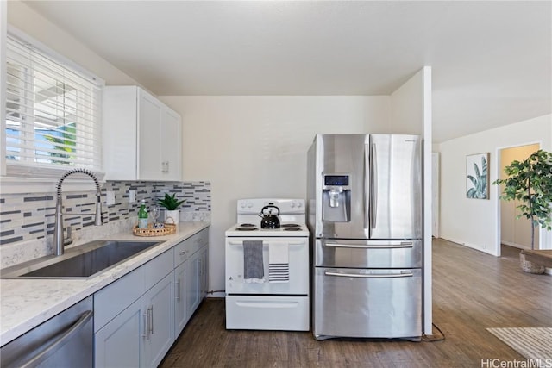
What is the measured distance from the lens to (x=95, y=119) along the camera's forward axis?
2.19m

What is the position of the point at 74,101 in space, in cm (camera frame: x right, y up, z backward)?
(-144, 59, -196)

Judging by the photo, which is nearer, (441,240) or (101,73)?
(101,73)

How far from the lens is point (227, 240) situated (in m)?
2.50

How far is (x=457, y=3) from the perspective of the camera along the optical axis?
1.61 metres

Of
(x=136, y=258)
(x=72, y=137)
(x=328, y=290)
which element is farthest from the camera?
(x=328, y=290)

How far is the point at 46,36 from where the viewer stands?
1.77 meters

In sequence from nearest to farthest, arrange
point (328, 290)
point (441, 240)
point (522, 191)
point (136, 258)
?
point (136, 258) < point (328, 290) < point (522, 191) < point (441, 240)

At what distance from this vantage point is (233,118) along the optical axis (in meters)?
3.29

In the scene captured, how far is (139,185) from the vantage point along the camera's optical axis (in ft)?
9.48

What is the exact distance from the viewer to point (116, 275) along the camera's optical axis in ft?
4.62

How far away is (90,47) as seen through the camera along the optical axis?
83.8 inches

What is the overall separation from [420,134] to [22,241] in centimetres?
301

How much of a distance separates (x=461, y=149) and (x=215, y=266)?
5742mm

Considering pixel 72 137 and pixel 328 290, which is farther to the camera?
pixel 328 290

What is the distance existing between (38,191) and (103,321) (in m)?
0.92

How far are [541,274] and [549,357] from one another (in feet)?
8.45

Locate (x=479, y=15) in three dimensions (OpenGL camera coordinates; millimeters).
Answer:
(1282, 1057, -1722)

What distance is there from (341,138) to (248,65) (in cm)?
105

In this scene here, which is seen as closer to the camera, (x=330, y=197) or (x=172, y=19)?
(x=172, y=19)

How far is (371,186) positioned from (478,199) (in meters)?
4.47

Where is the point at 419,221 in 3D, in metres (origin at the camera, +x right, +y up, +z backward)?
(1.23, -0.32, -2.35)

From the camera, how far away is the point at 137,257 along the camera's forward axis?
5.52ft
